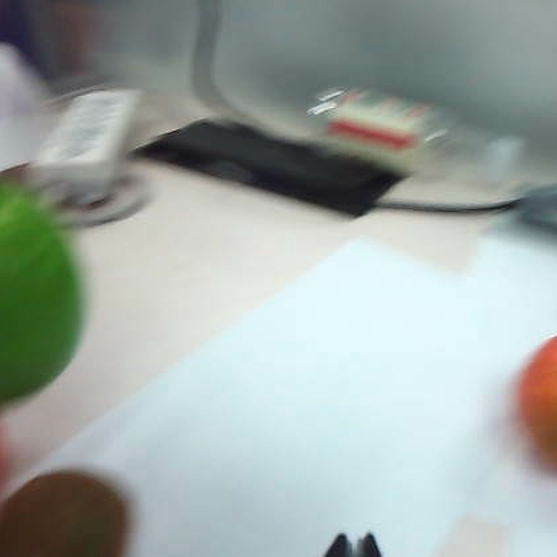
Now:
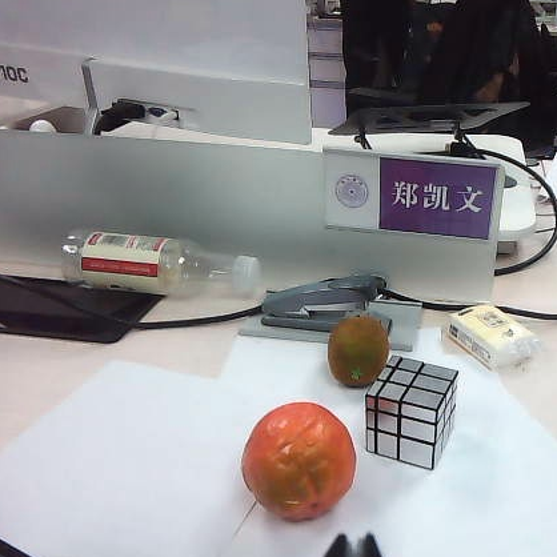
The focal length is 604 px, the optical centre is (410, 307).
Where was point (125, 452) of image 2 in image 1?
[369, 342]
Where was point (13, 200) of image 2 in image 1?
[269, 48]
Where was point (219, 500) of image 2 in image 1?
[470, 423]
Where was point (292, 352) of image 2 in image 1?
[548, 262]
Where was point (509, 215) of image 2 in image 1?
out of view
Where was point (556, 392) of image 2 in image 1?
out of view
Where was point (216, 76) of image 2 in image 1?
out of view
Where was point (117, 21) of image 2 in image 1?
out of view
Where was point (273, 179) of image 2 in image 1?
out of view
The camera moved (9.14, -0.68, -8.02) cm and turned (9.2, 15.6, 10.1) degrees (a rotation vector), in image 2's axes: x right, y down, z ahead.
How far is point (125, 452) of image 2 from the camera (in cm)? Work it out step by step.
Match in image 1: (369, 342)
Lens distortion: small
Corrected for the turn = (369, 342) rotated by (-9.2, -15.6, -10.1) degrees = (210, 469)
Disparity in x = 210 − 125 = 85 px
Pixels from centre = 210 − 410 = -200 px
Depth = (focal length × move right − pixels from centre × move ahead) / disparity = (604 × 9.14 − (-200) × (-8.02)) / 85 = (5520.56 − 1604) / 85 = 3916.56 / 85 = 46.1 cm
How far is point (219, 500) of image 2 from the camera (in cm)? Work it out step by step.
Match in image 1: (470, 423)
Lens distortion: small
Corrected for the turn = (470, 423) rotated by (-9.2, -15.6, -10.1) degrees = (333, 530)
Disparity in x = 333 − 219 = 114 px
Pixels from centre = 333 − 410 = -77 px
Depth = (focal length × move right − pixels from centre × move ahead) / disparity = (604 × 9.14 − (-77) × (-8.02)) / 114 = (5520.56 − 617.54) / 114 = 4903.02 / 114 = 43.0 cm
